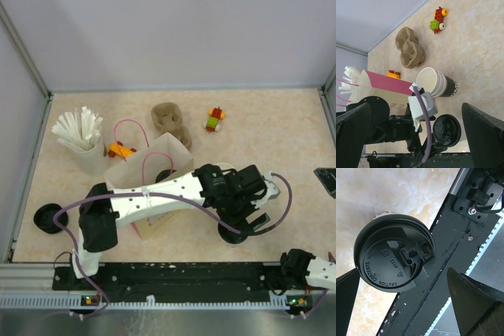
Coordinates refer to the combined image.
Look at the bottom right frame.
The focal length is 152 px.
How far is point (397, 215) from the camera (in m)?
0.15
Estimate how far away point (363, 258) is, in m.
0.15
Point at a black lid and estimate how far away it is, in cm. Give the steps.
Location: (394, 257)
Edges: (354, 245), (433, 260)
Span in pixels = sqrt((433 - 354)^2 + (260 - 245)^2) = 80 px
Actual span ≈ 8.2 cm
Distance = focal length * actual span / span in pixels = 152 * 8.2 / 80 = 15.6 cm
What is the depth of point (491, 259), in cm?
32.6
